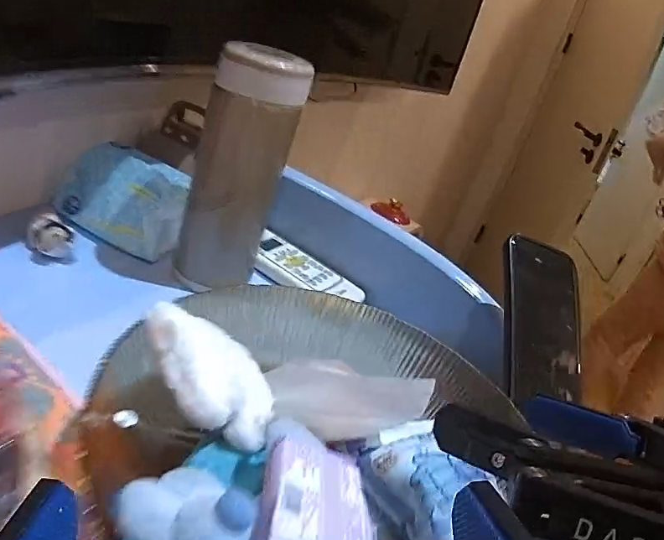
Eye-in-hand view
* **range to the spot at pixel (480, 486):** 10.4 cm
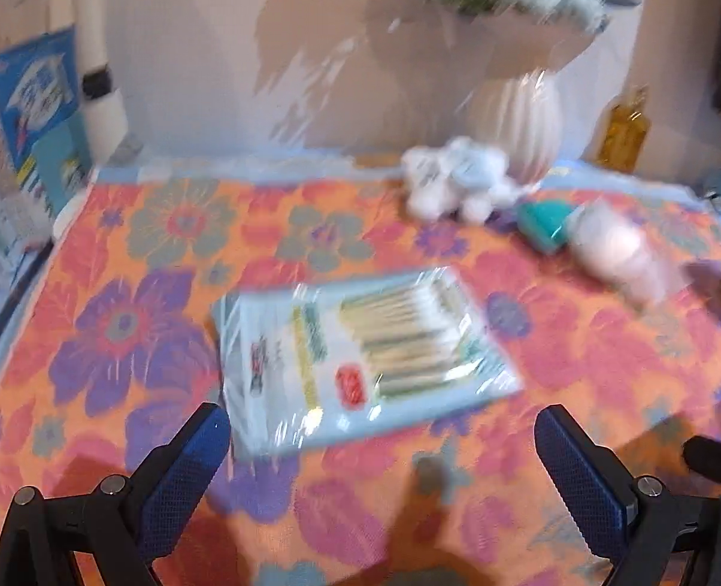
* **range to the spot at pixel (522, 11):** 19.4 cm
